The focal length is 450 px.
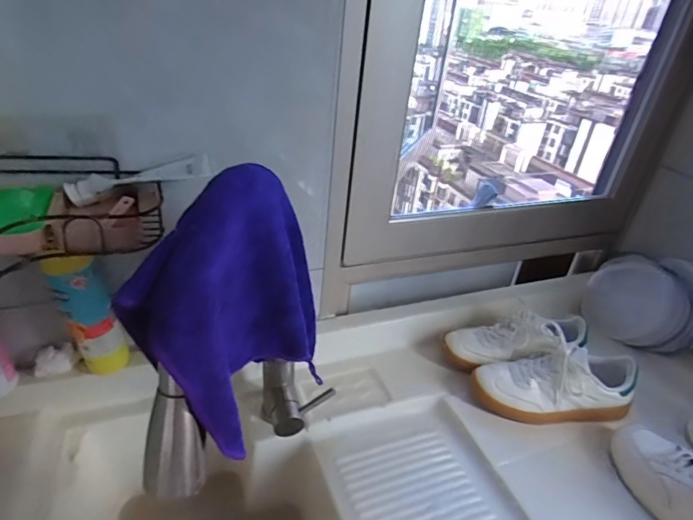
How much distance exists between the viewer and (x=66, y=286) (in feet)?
1.721

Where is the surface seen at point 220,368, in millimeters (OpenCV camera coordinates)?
(-101, 86, 354)

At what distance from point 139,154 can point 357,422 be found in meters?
0.479

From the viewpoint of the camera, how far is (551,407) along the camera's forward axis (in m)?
0.684

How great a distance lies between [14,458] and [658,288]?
103.8 cm

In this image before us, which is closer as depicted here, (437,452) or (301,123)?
(301,123)

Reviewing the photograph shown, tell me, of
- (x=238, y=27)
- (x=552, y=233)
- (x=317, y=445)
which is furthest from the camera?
(x=552, y=233)

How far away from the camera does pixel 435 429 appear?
2.234ft

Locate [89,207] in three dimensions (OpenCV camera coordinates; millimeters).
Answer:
(-294, -60, 502)

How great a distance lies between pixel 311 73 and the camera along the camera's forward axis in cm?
54.7

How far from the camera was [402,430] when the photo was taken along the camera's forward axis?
26.67 inches

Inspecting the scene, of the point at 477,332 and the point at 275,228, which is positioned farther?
the point at 477,332

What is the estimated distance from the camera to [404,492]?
0.601 m

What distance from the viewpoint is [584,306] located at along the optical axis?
3.081ft

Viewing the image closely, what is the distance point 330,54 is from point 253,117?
0.397 ft

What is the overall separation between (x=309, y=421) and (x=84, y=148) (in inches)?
18.48

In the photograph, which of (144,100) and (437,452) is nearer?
(144,100)

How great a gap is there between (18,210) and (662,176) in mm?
1120

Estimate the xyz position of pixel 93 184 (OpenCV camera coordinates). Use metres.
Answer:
(-0.282, -0.084, 0.491)

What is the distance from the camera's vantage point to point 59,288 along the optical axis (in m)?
0.523

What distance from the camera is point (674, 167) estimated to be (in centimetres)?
96.4

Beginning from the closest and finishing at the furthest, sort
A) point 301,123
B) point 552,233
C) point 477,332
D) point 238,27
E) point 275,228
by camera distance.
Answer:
1. point 275,228
2. point 238,27
3. point 301,123
4. point 477,332
5. point 552,233

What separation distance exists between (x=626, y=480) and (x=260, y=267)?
0.565 meters
